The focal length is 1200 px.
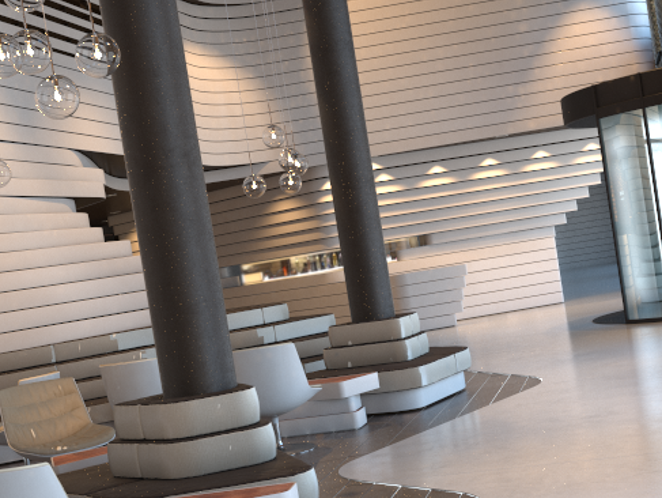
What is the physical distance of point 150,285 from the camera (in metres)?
5.84

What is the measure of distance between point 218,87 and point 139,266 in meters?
6.31

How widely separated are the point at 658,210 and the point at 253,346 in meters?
5.01

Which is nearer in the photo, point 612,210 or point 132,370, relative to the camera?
point 132,370

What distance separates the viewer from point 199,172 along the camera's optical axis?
5.89 meters

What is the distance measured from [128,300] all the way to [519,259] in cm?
952

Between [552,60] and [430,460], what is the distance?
12.0 meters

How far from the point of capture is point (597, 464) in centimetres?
618

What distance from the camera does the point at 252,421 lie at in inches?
224

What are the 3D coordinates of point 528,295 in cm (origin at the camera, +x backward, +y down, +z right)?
(-1957, 77, 318)

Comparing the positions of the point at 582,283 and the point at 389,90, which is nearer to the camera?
the point at 389,90

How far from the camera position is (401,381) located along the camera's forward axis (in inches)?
364

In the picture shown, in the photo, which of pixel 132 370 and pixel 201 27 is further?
pixel 201 27

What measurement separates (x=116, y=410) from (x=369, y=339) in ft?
14.0

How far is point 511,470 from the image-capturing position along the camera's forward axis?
638cm

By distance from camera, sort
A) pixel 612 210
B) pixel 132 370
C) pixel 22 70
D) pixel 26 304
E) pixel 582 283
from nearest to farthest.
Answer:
pixel 22 70 → pixel 132 370 → pixel 26 304 → pixel 612 210 → pixel 582 283

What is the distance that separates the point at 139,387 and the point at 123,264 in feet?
10.8

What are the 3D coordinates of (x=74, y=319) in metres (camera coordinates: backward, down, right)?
(-11.05, 0.65, -2.39)

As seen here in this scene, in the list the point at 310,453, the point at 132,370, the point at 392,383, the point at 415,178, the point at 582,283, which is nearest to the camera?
the point at 310,453

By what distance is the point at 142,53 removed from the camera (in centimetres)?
578

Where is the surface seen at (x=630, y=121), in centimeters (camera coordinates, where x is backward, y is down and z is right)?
(-1370, -141, 334)

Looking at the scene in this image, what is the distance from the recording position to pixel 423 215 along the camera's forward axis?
19.0m

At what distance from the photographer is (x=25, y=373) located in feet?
34.1
